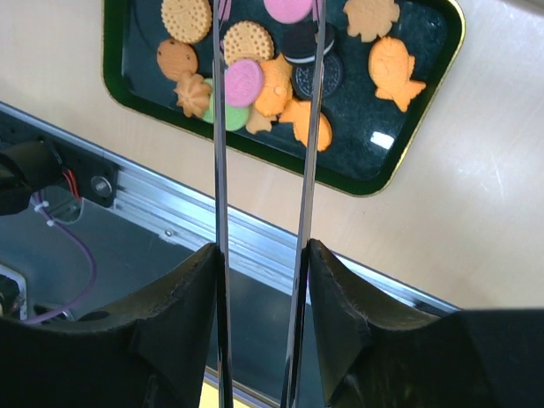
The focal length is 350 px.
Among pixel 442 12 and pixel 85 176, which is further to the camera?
pixel 85 176

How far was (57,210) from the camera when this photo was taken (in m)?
0.51

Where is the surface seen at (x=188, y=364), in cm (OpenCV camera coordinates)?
(-2.0, 3.8, 8.3)

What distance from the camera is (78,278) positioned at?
0.57 m

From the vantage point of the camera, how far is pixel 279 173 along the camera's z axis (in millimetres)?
382

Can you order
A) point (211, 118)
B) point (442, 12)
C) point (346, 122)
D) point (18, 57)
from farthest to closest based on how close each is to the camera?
point (18, 57), point (211, 118), point (346, 122), point (442, 12)

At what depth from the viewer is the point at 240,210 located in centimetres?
42.1

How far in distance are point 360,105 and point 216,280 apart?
0.820 feet

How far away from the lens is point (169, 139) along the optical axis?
1.318 ft

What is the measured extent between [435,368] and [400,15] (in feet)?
1.02

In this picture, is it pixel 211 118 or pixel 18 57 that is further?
pixel 18 57

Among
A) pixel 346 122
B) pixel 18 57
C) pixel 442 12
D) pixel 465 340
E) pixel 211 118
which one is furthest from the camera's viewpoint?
pixel 18 57

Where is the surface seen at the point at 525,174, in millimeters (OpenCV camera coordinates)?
(231, -27, 310)

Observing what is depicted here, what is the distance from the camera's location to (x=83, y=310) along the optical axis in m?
0.61

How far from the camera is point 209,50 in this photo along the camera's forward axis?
1.106 feet

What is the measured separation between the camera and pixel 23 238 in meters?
0.56

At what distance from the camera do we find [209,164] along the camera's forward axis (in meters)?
0.40

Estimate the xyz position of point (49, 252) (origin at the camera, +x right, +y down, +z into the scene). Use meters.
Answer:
(-0.360, 0.079, 0.563)

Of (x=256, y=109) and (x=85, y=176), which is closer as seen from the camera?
(x=256, y=109)

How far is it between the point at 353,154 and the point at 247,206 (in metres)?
0.14

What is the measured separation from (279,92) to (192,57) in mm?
98

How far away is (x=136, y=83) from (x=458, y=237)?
0.38m

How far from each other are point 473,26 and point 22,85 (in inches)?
19.30
